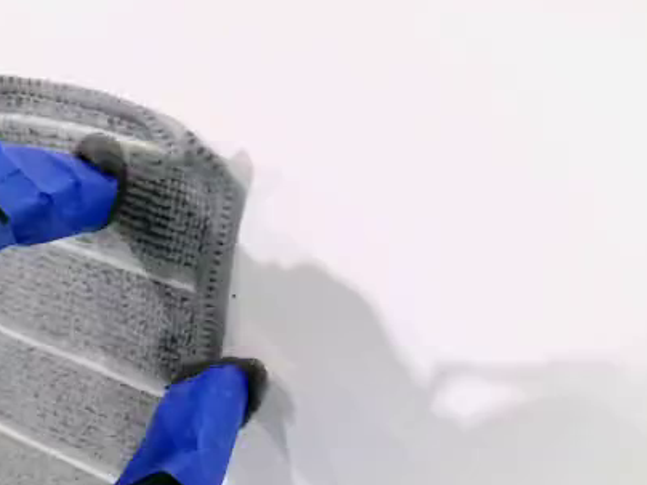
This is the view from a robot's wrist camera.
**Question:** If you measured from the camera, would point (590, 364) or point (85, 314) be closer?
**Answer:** That's point (590, 364).

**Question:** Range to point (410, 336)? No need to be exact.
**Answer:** 151mm.

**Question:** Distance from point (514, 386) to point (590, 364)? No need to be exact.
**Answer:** Roughly 15mm.

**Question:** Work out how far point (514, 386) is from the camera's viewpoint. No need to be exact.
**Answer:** Point (514, 386) sits about 146mm away.

